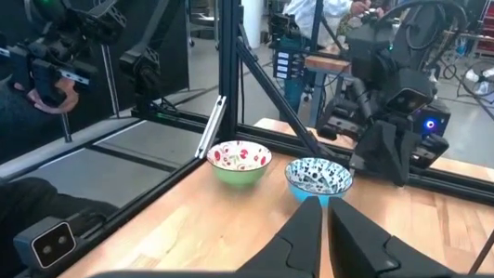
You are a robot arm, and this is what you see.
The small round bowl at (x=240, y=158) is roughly 120mm across.
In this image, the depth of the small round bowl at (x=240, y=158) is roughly 686mm.
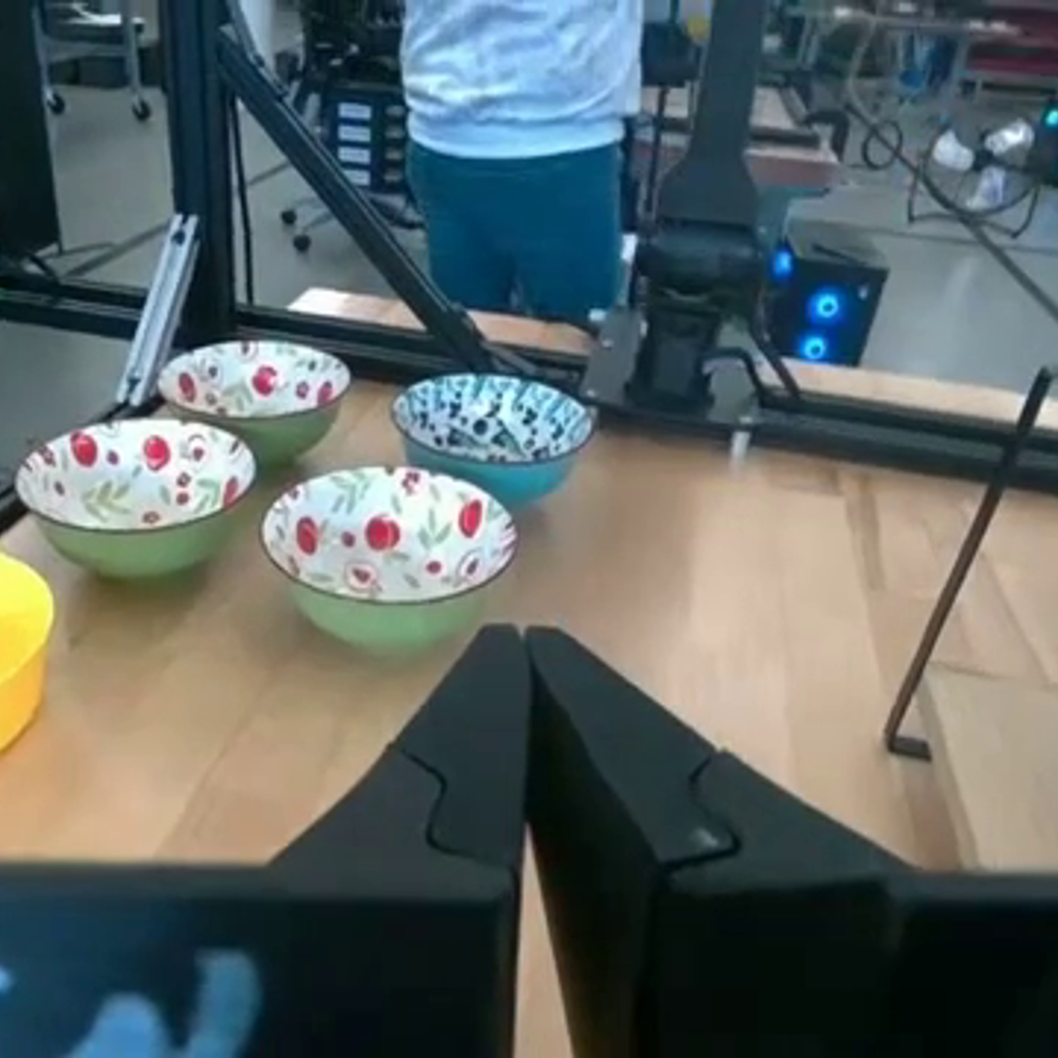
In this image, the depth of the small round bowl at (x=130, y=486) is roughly 545mm.
